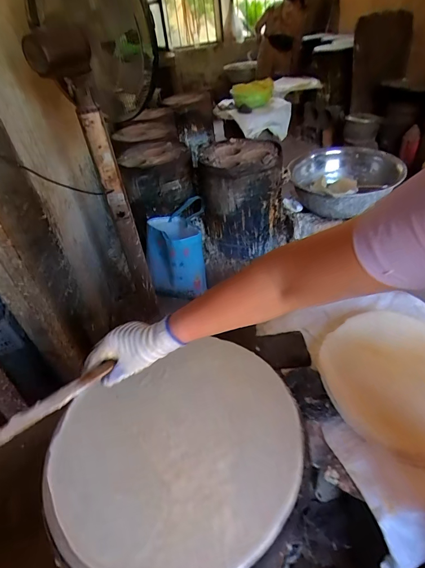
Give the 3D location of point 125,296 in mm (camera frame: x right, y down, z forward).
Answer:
(-438, 61, 1725)

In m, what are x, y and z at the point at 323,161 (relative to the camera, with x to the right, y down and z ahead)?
(0.612, -0.678, 1.884)

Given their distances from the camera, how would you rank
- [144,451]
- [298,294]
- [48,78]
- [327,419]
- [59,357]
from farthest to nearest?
1. [59,357]
2. [48,78]
3. [327,419]
4. [144,451]
5. [298,294]

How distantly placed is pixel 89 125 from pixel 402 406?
1.113 meters

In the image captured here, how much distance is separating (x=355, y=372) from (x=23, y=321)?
1.197 metres

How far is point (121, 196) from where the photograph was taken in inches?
47.59

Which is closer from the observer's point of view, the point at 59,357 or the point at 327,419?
the point at 327,419

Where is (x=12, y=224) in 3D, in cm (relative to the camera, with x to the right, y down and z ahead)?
(-59.7, -17.6, 101.9)

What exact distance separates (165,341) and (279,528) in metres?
0.274

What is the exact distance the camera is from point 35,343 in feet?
4.669

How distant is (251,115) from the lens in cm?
256.1

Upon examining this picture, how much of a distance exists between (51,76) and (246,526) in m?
1.152

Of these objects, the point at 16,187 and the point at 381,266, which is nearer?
the point at 381,266

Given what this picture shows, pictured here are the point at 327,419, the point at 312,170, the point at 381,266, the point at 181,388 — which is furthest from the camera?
the point at 312,170

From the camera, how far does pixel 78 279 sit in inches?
49.28

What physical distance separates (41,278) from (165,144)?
92.8 cm

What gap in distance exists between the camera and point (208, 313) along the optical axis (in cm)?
47.1

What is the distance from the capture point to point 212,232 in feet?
5.484

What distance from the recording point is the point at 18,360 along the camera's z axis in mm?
1439

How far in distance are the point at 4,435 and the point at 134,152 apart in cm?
148.7

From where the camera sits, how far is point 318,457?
661 millimetres

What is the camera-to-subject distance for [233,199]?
1.467 metres

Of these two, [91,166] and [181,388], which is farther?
[91,166]
